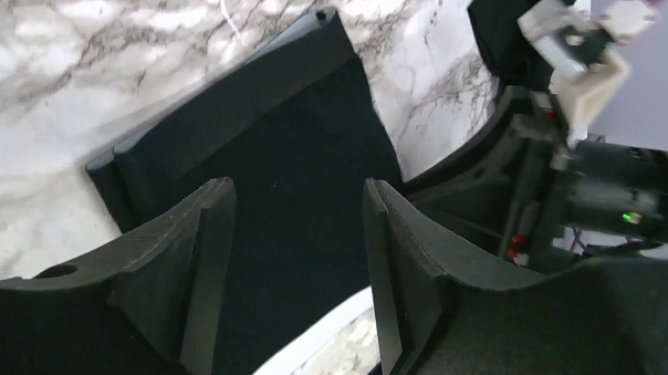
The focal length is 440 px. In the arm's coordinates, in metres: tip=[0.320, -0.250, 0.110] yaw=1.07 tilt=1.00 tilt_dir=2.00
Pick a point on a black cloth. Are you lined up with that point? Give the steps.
Black cloth: at (288, 126)
Spot straight below the gripper: (187, 157)
Gap right in the image ≈ 0.065 m
Gap up in the image ≈ 0.009 m
Image right, in the arm's axes = (cos(yaw), sin(yaw)) = (cos(1.07), sin(1.07)) = (0.480, 0.877)
Image up, in the arm's axes = (-sin(yaw), cos(yaw)) = (-0.877, 0.480)
Move = gap right * image right + gap up * image up = 0.065 * (0.480, 0.877) + 0.009 * (-0.877, 0.480) = (0.023, 0.061) m
Target = tip + move = (0.320, -0.250) + (0.023, 0.061) = (0.343, -0.189) m
Distance to move = sqrt(0.023^2 + 0.061^2) = 0.065 m
Lined up (within 0.02 m)? 0.065 >= 0.02, so no
